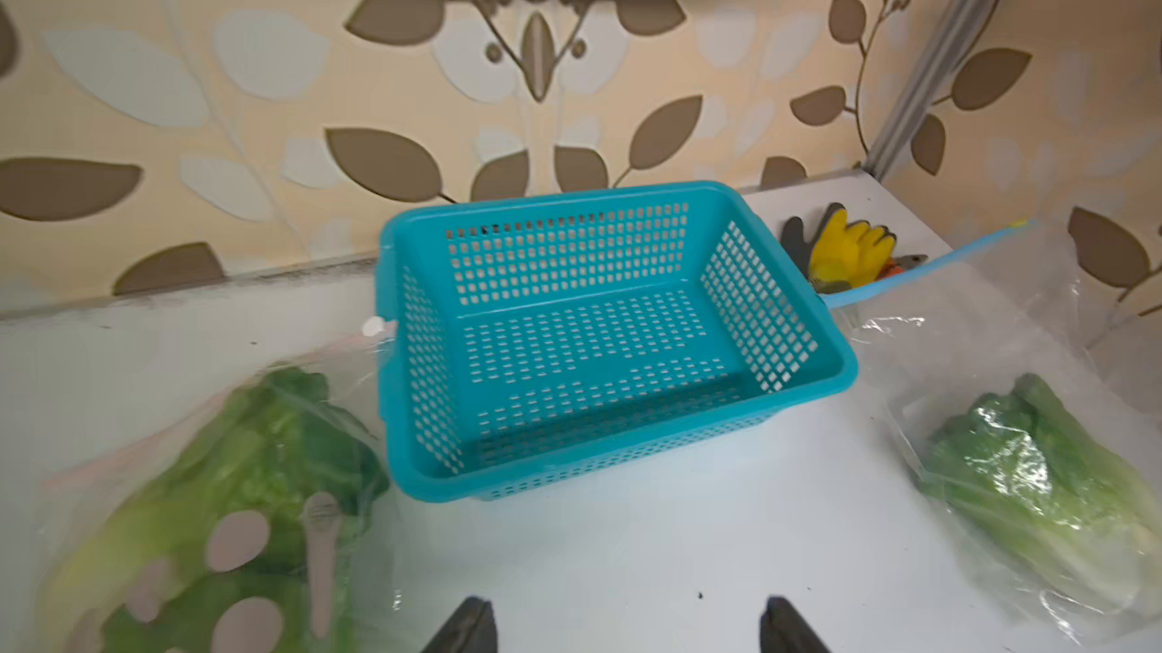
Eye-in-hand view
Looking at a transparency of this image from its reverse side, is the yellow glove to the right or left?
left
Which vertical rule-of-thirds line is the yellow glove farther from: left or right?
left
